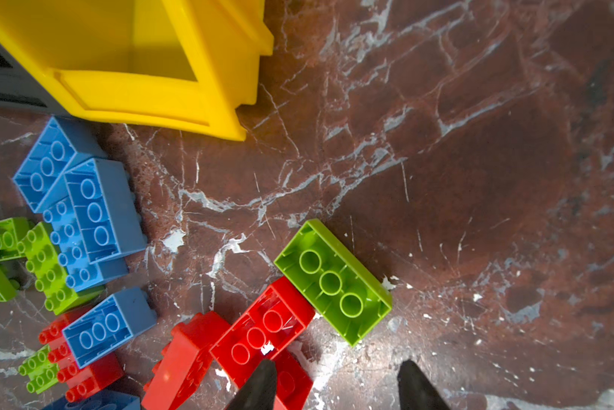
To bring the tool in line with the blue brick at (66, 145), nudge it left.
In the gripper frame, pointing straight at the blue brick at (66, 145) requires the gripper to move up.
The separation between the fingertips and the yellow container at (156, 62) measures 0.216m.
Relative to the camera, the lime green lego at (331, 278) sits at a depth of 0.149m.
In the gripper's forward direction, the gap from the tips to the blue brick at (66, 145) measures 0.122m.
